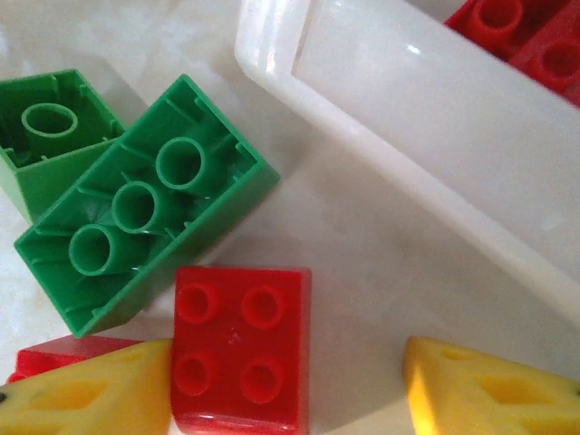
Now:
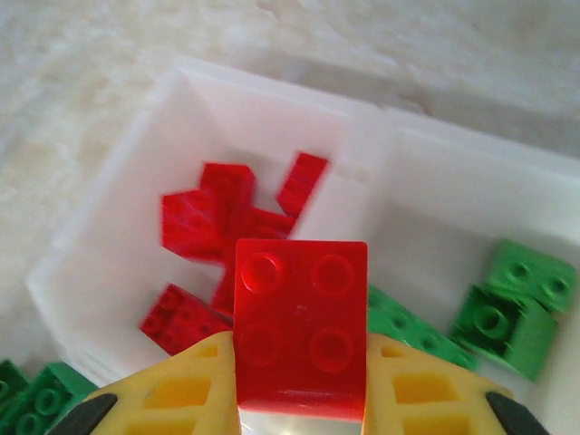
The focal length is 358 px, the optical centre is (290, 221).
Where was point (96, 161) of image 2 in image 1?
out of view
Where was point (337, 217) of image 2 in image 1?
out of view
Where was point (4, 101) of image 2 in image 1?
out of view
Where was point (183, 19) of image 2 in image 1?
out of view
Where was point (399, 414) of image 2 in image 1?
on the gripper
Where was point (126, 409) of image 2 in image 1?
on the gripper
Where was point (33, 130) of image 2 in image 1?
out of view
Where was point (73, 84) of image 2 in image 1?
out of view
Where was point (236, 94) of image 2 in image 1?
out of view
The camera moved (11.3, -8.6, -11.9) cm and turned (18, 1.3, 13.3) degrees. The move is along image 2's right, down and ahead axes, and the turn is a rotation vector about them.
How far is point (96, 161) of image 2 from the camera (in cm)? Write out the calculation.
In image 1: out of view, so can't triangulate
Depth by eye ≈ 28.9 cm
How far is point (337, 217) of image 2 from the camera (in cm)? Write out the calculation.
In image 1: out of view, so can't triangulate
Depth by eye ≈ 14.5 cm
